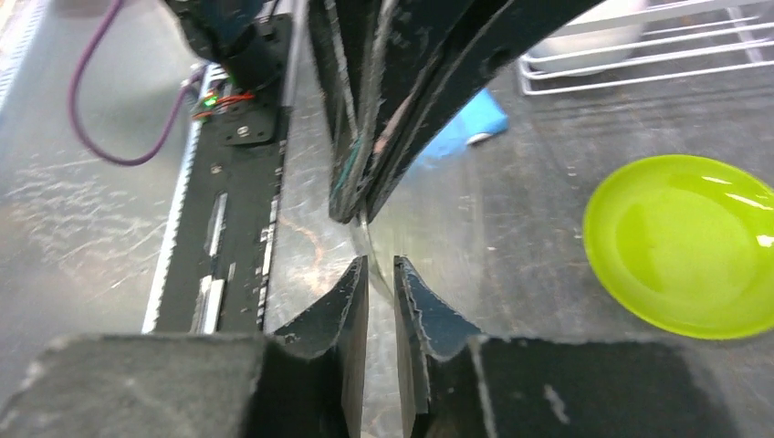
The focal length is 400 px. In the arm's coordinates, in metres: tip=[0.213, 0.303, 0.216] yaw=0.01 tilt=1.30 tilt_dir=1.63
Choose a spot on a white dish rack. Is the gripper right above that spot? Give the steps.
White dish rack: pixel (707, 36)
Going straight down, the gripper lands at: (426, 334)
Gap right in the picture ≈ 0.291 m
Gap up in the picture ≈ 0.276 m
Picture right, in the arm's axes = (cos(yaw), sin(yaw)) = (cos(0.01), sin(0.01)) = (1.000, 0.010)
Picture up, in the arm's axes = (-sin(yaw), cos(yaw)) = (-0.010, 1.000)
Move = gap right * picture right + gap up * picture up = 0.291 * (1.000, 0.010) + 0.276 * (-0.010, 1.000) = (0.288, 0.279) m
New position = tip + move = (0.213, 0.303) + (0.288, 0.279) = (0.501, 0.582) m
Distance to move = sqrt(0.288^2 + 0.279^2) = 0.401 m
Lined up (within 0.02 m)? 0.401 >= 0.02, so no
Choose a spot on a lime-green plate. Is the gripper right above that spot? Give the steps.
Lime-green plate: pixel (678, 221)
Going straight down, the gripper lands at: (426, 334)
Gap right in the picture ≈ 0.213 m
Gap up in the picture ≈ 0.084 m
Picture right, in the arm's axes = (cos(yaw), sin(yaw)) = (cos(0.01), sin(0.01)) = (1.000, 0.010)
Picture up, in the arm's axes = (-sin(yaw), cos(yaw)) = (-0.010, 1.000)
Move = gap right * picture right + gap up * picture up = 0.213 * (1.000, 0.010) + 0.084 * (-0.010, 1.000) = (0.212, 0.086) m
New position = tip + move = (0.213, 0.303) + (0.212, 0.086) = (0.425, 0.389) m
Distance to move = sqrt(0.212^2 + 0.086^2) = 0.229 m
Lined up (within 0.02 m)? 0.229 >= 0.02, so no
